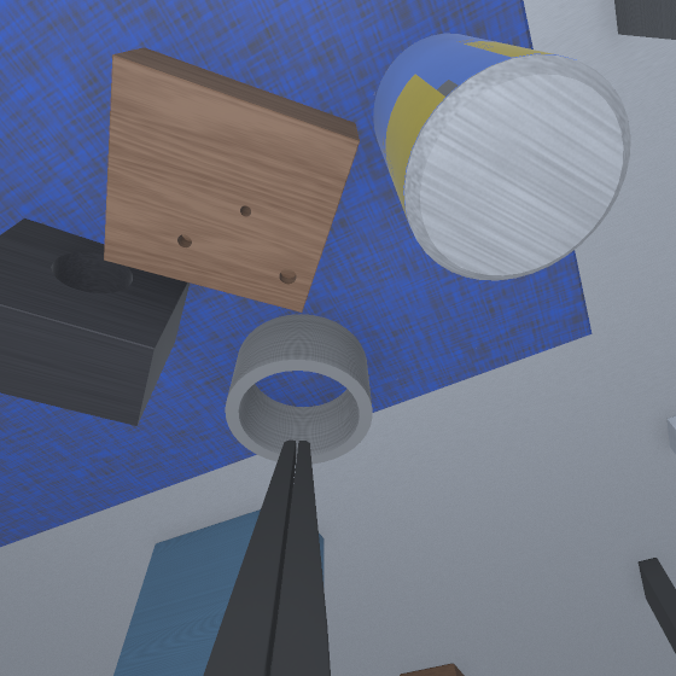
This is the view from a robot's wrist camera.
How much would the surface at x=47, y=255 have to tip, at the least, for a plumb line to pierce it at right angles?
90 degrees.
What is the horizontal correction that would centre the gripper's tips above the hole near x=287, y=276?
1.1 centimetres.
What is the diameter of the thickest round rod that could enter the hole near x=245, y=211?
0.5 centimetres.
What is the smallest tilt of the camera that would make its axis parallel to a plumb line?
36 degrees.
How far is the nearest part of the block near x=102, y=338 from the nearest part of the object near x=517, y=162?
13.4 centimetres.
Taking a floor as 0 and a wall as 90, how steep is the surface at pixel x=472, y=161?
0 degrees.
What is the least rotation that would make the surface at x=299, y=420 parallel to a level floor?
90 degrees.
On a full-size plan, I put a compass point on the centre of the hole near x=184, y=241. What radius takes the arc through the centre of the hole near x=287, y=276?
5.4 centimetres.
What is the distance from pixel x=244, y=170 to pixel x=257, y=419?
17.2 centimetres.
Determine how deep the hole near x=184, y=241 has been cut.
0.8 centimetres.
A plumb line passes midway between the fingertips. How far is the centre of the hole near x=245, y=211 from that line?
4.6 centimetres.
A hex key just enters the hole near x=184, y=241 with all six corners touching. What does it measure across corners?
0.7 centimetres.
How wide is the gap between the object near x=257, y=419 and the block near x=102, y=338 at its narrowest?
4.2 centimetres.
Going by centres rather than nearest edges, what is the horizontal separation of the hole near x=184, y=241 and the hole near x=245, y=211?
3.5 centimetres.
